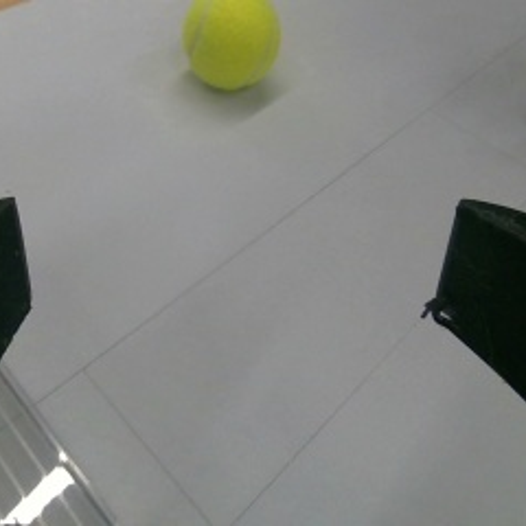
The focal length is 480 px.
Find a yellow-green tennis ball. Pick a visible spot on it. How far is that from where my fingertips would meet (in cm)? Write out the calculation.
Where the fingertips would meet: pixel (224, 242), depth ≈ 10.8 cm
Yellow-green tennis ball: pixel (231, 27), depth ≈ 29.7 cm
Forward = object depth - fingertip depth = 29.7 - 10.8 = 18.9 cm
Right of the fingertips ≈ 1.2 cm
Down from the fingertips ≈ -14.3 cm
Distance = sqrt(forward^2 + right^2 + down^2) = sqrt(18.9^2 + 1.2^2 + (-14.3)^2) = 23.7 cm
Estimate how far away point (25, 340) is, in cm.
22.4
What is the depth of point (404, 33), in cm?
40.9
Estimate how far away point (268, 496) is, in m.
0.19
